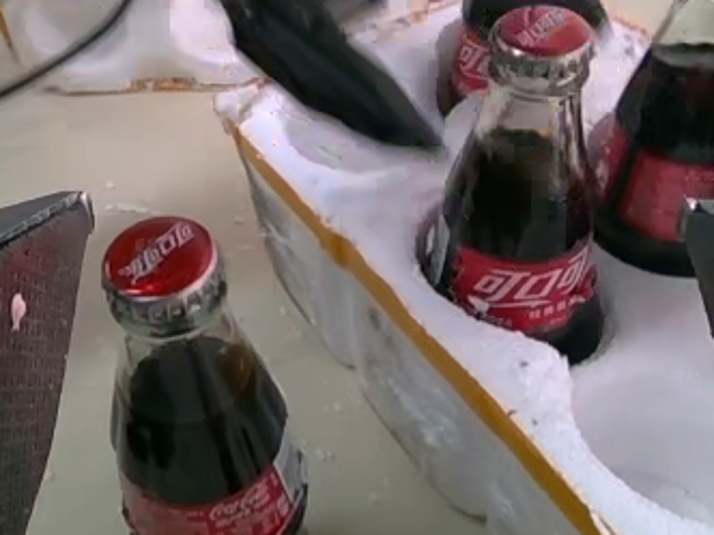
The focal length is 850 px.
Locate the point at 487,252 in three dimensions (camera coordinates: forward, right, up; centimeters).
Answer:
(26.5, 3.9, 0.5)

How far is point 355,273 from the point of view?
29.6cm

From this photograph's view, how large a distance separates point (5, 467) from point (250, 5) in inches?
8.01

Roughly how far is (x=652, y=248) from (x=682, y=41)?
75 mm

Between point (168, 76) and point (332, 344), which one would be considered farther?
point (168, 76)

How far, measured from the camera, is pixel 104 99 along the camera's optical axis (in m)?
0.523

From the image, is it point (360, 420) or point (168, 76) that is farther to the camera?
point (168, 76)

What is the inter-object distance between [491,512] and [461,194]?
10.5 centimetres

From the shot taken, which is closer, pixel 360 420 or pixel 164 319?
pixel 164 319

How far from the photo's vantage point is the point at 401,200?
0.306 meters

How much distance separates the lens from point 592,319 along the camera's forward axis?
29.6cm

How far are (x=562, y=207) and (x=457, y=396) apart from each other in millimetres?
66

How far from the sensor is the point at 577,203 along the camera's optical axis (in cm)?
26.3

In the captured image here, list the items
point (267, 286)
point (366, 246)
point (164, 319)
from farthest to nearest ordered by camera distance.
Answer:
point (267, 286)
point (366, 246)
point (164, 319)

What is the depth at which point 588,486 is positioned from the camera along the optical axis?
23.1 centimetres

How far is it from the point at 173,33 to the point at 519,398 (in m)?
0.322

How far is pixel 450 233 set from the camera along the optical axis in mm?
270

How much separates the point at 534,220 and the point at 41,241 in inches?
7.65

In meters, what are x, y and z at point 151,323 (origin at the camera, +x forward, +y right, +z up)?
(0.198, -0.048, -0.013)

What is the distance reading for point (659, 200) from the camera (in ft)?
0.990

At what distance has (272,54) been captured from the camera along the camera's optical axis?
0.257 meters

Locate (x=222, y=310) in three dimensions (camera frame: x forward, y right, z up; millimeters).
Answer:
(211, -33, -10)

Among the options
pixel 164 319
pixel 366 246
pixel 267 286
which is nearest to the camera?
pixel 164 319
